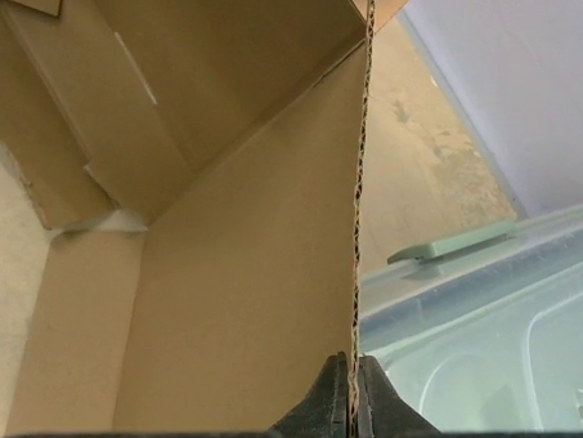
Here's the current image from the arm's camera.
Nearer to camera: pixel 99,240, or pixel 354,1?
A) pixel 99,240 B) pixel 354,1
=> B)
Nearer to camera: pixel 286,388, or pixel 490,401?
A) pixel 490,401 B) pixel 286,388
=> B)
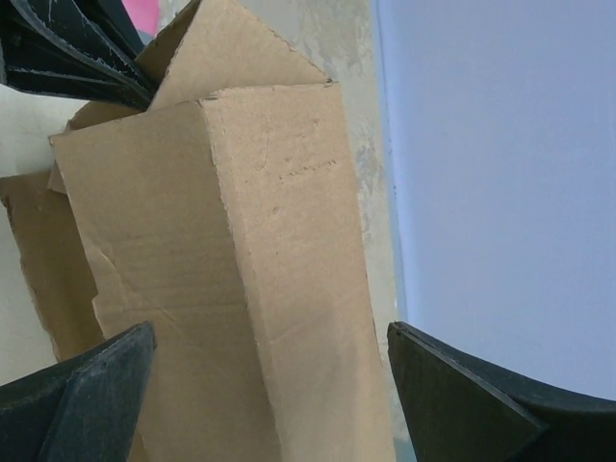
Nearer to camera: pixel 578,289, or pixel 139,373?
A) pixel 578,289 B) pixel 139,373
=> B)
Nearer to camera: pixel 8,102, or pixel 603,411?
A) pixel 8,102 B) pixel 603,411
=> B)
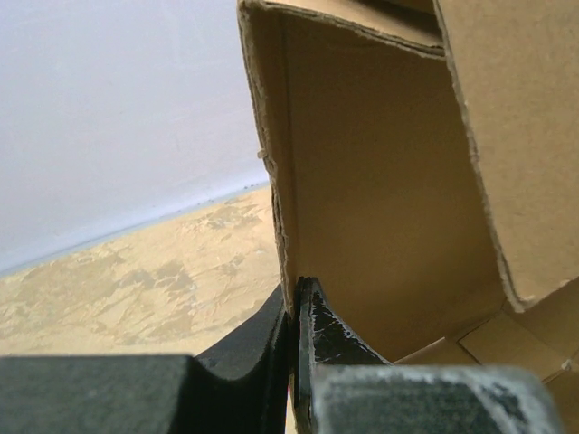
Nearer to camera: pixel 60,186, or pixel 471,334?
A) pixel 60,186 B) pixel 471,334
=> B)
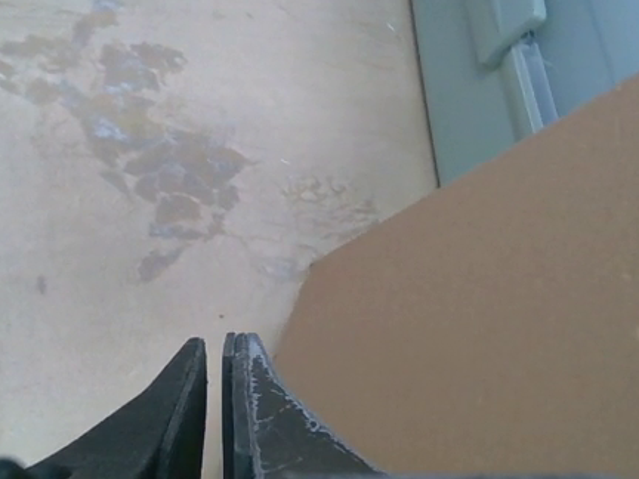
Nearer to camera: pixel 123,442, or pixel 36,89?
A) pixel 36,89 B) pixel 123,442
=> B)
